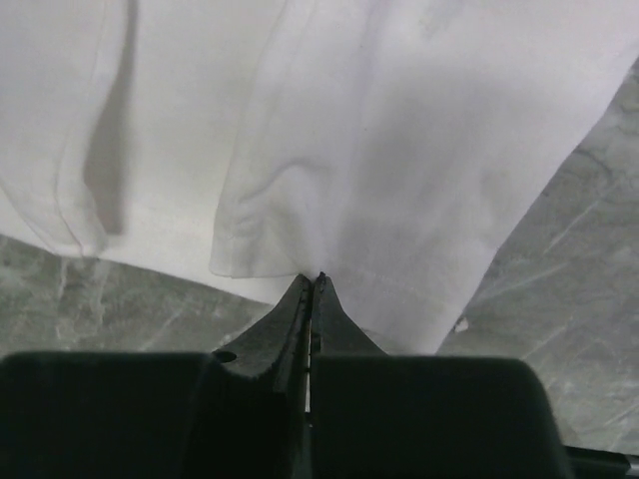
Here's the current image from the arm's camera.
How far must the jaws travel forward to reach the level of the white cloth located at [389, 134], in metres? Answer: 0.035 metres.
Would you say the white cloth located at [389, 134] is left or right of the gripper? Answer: Right.
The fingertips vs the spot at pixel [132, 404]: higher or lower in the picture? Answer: Higher.
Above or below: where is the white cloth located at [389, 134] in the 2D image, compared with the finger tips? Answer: Above.
